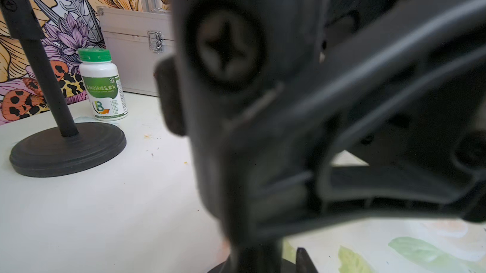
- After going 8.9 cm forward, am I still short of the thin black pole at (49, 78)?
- Yes.
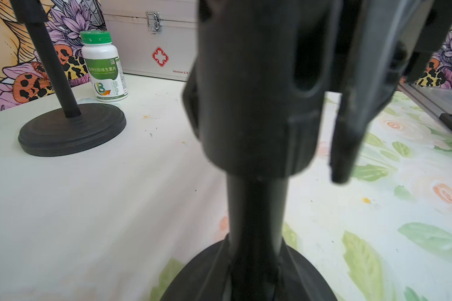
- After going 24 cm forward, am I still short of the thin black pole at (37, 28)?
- No.
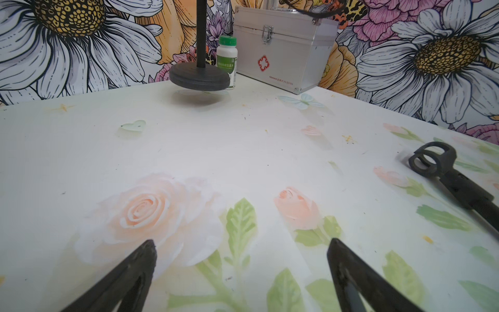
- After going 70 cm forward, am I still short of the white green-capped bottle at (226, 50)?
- No.
